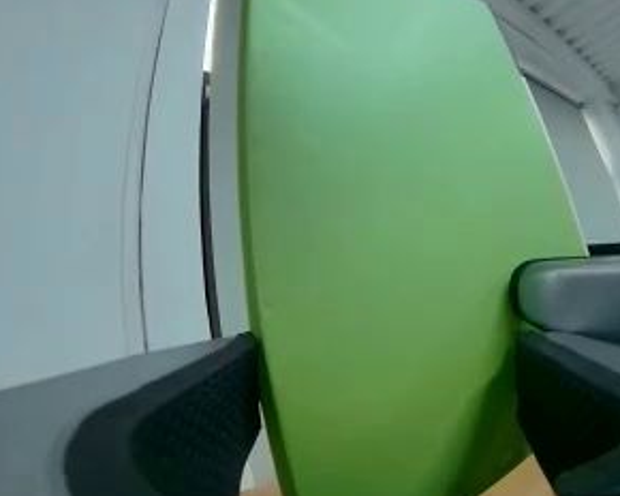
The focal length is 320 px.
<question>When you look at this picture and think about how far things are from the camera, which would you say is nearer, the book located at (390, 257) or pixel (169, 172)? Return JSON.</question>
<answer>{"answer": "book located at (390, 257)"}</answer>
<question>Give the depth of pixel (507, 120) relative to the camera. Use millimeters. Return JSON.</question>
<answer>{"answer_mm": 104}</answer>
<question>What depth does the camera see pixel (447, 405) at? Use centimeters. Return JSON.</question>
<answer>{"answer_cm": 8.5}</answer>
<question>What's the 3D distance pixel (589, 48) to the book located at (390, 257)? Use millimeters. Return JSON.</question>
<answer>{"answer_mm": 3393}</answer>
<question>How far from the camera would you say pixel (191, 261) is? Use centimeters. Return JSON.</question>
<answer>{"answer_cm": 54.6}</answer>
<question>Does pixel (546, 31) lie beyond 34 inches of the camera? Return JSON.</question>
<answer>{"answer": true}</answer>
